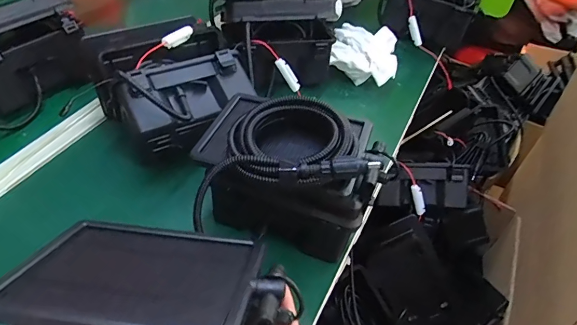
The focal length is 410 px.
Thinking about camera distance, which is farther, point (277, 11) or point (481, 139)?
point (481, 139)

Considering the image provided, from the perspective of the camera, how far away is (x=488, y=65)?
1.056 metres

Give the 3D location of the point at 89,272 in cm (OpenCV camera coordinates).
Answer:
(-14.1, 7.8, 29.0)

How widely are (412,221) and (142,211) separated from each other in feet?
1.458

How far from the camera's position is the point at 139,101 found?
0.492m

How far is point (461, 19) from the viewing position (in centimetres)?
74.1

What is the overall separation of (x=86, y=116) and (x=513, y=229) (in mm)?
842

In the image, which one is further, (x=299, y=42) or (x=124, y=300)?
(x=299, y=42)

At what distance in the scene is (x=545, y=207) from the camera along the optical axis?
1.078 meters

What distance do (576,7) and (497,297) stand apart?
88.7 cm

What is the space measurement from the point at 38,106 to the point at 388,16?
642mm

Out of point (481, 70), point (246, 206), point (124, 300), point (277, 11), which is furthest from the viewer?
point (481, 70)

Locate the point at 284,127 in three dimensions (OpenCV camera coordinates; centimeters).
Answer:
(-0.4, -3.8, 45.3)

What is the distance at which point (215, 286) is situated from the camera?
0.288 meters

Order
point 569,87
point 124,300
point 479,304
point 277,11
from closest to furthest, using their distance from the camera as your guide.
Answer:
point 124,300
point 277,11
point 479,304
point 569,87

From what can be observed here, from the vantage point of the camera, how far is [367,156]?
408 mm

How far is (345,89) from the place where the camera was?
699mm

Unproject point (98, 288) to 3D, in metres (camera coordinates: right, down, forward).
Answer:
(-0.127, 0.084, 0.275)

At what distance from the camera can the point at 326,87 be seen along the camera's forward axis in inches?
26.36

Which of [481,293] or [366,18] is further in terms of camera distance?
[366,18]

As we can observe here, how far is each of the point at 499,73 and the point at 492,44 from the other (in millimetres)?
214

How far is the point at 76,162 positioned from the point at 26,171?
0.057 meters

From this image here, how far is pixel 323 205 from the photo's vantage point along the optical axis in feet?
1.358
